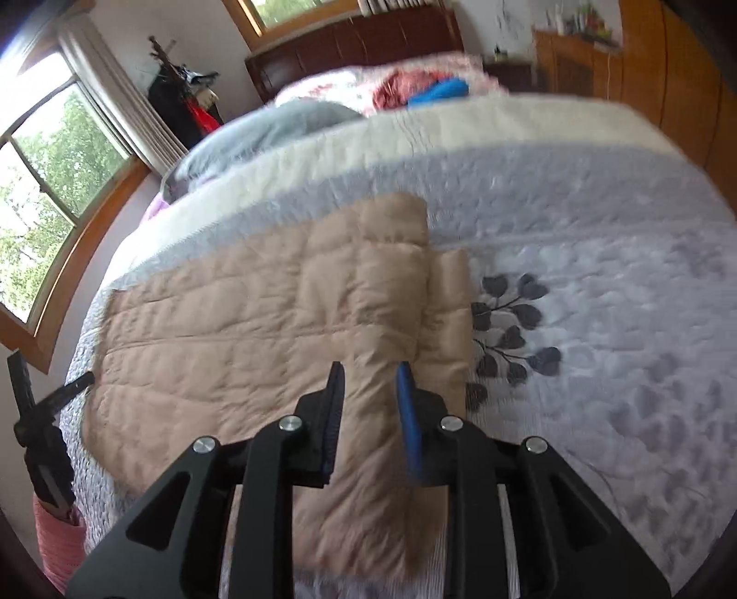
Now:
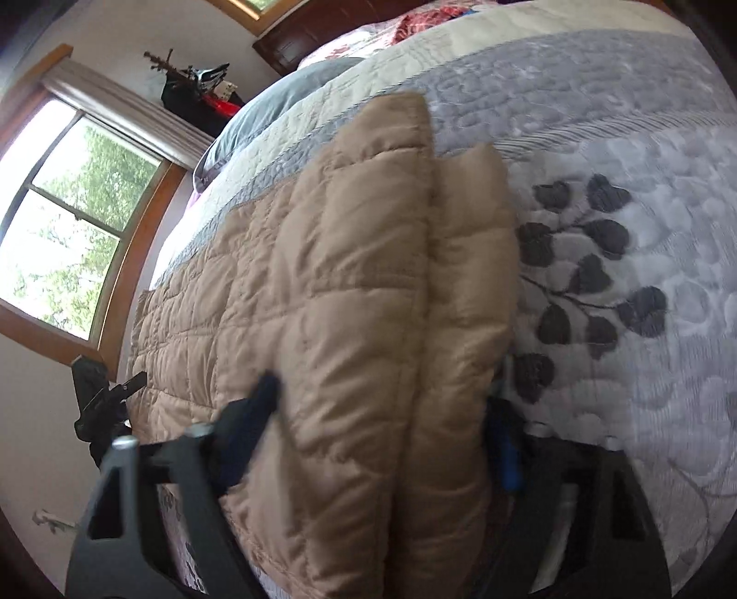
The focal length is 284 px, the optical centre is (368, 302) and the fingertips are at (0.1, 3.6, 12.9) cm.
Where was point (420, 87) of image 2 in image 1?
[412, 177]
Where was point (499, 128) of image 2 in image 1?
[467, 228]
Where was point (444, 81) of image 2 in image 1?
[431, 175]
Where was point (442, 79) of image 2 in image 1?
[430, 171]
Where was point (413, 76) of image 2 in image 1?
[406, 159]
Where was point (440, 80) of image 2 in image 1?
[428, 172]
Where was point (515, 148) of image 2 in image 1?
[476, 247]
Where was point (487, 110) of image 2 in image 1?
[460, 210]
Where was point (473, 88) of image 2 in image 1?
[453, 187]
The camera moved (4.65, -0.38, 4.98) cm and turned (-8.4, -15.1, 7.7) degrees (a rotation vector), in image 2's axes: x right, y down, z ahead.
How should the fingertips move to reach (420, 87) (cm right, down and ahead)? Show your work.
Same point in image 1: (412, 177)
Lens distortion: too large to triangulate
Estimated depth ≈ 18.3 cm
Right of the camera ≈ 4.4 cm
Down from the camera ≈ -17.9 cm
From the fingertips = (right, down, depth) - fingertips = (4.4, -17.9, 18.3) - (0.1, 3.6, 12.9) = (4.3, -21.5, 5.4) cm
Between the fingers? no
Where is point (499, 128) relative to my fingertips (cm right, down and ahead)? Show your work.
Same point in image 1: (467, 228)
Lens distortion: too large to triangulate
Estimated depth ≈ 12.5 cm
Right of the camera ≈ 7.4 cm
Down from the camera ≈ -9.8 cm
From the fingertips = (right, down, depth) - fingertips = (7.4, -9.8, 12.5) - (0.1, 3.6, 12.9) = (7.3, -13.4, -0.4) cm
Between the fingers? no
